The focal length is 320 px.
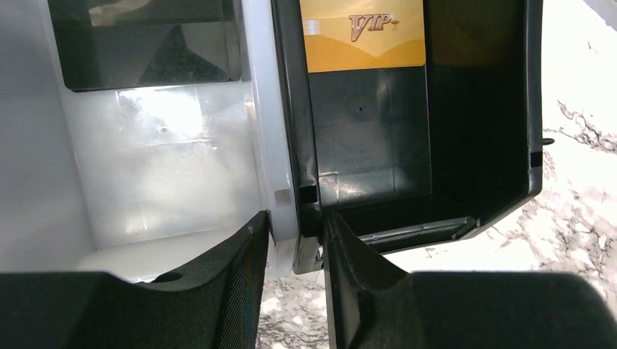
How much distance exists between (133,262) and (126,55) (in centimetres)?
11.9

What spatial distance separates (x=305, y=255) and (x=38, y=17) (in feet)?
0.608

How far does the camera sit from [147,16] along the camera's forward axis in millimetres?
171

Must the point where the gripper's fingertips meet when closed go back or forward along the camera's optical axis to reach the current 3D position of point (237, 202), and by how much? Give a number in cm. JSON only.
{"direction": "forward", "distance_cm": 4.8}

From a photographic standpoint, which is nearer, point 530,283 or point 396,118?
point 530,283

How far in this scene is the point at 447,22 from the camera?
0.184 metres

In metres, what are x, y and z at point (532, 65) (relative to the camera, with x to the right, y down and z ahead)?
(0.103, -0.053, 0.146)

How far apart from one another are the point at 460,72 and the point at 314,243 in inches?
5.16

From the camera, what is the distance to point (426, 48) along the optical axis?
8.05 inches

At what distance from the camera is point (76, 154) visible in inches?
6.92

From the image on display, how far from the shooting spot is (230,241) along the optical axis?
103mm

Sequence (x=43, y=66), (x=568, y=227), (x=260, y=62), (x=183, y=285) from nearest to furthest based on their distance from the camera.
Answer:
1. (x=183, y=285)
2. (x=260, y=62)
3. (x=43, y=66)
4. (x=568, y=227)

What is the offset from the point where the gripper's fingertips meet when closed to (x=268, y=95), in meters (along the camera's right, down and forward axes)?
(-0.009, -0.050, -0.030)

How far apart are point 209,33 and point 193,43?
11mm

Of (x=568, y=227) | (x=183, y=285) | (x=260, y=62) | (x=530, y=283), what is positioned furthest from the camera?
(x=568, y=227)

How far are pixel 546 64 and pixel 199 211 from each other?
0.889ft

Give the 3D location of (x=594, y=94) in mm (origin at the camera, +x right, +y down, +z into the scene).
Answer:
(225, -67, 248)

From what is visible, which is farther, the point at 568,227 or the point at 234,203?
the point at 568,227

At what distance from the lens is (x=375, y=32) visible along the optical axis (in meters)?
0.197

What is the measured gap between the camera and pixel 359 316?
5.0 centimetres

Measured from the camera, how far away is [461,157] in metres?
0.190

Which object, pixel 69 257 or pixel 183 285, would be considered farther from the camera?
pixel 69 257

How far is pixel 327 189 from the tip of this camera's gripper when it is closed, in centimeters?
6.2

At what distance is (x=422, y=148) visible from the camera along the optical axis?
217 mm

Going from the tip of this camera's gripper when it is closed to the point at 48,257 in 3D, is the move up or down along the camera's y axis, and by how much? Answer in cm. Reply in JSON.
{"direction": "down", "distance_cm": 2.4}

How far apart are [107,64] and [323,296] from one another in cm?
19.6

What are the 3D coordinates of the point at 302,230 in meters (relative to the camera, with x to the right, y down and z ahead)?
(-0.004, 0.021, 0.129)
